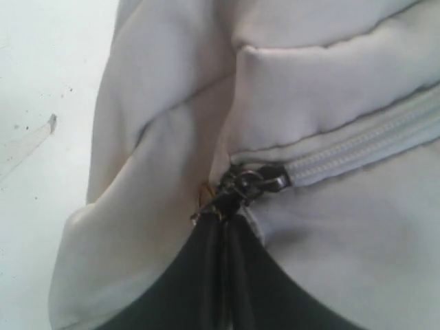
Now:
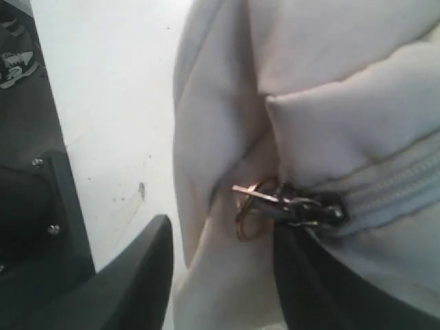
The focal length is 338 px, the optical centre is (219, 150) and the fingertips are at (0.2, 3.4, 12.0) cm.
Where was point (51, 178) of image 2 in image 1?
out of view
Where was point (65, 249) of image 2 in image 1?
out of view
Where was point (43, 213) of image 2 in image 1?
out of view
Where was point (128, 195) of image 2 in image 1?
[34, 125]
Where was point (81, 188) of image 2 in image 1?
out of view
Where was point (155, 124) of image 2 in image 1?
[84, 57]
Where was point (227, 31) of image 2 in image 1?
out of view
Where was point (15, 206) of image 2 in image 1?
out of view
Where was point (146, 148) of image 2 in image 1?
[68, 81]
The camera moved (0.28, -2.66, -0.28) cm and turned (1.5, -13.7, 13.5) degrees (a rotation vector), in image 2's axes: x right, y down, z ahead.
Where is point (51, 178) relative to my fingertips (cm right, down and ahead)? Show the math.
In image 1: out of view, so can't triangulate
Depth by eye ≈ 33.2 cm
Right of the camera ≈ -16.3 cm
Down from the camera ≈ 2.7 cm
Offset = (right, down, depth) - fingertips = (-16.3, 2.7, 33.2) - (0.2, 3.4, 12.0) = (-16.5, -0.7, 21.2) cm
Between the fingers? no
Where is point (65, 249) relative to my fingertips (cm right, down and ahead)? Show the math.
In image 1: out of view, so can't triangulate
Depth by eye ≈ 30.4 cm
Right of the camera ≈ -13.6 cm
Down from the camera ≈ 8.8 cm
Offset = (right, down, depth) - fingertips = (-13.6, 8.8, 30.4) - (0.2, 3.4, 12.0) = (-13.8, 5.4, 18.4) cm
Between the fingers? no
